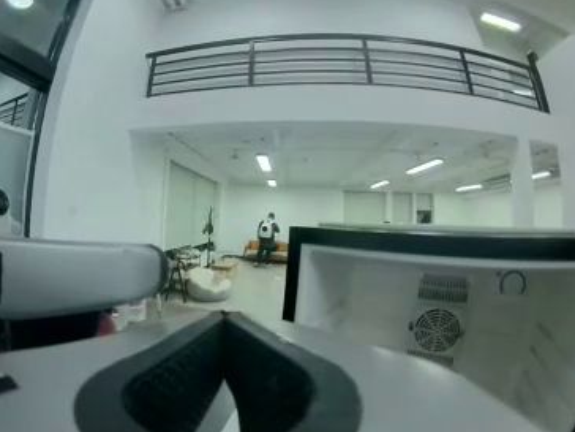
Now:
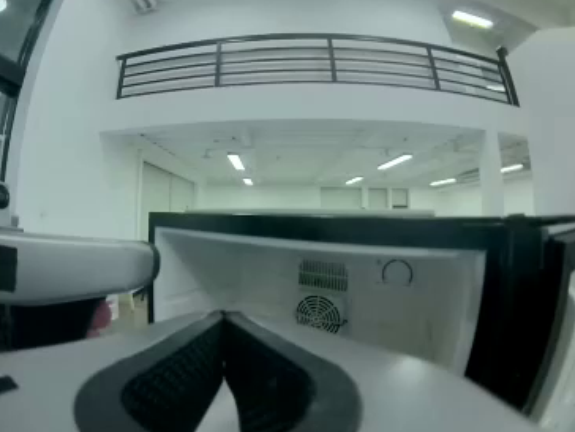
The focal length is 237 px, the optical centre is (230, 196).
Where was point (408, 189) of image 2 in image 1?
[432, 194]
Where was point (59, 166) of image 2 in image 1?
[88, 164]
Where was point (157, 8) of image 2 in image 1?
[187, 6]
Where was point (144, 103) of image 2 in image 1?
[174, 102]
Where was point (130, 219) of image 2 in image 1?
[156, 219]
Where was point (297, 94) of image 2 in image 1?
[333, 95]
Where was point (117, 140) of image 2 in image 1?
[146, 138]
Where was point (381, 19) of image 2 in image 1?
[413, 21]
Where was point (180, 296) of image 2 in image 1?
[314, 320]
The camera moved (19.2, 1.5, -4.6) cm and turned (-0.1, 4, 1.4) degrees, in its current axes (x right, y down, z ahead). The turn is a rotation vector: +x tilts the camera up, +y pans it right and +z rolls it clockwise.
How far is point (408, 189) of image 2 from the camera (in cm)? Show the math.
Same point in image 1: (432, 194)
Lens distortion: too large to triangulate
Depth by eye ≈ 596.1 cm
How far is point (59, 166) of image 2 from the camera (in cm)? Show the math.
Same point in image 1: (88, 164)
Lens distortion: too large to triangulate
Depth by eye ≈ 245.6 cm
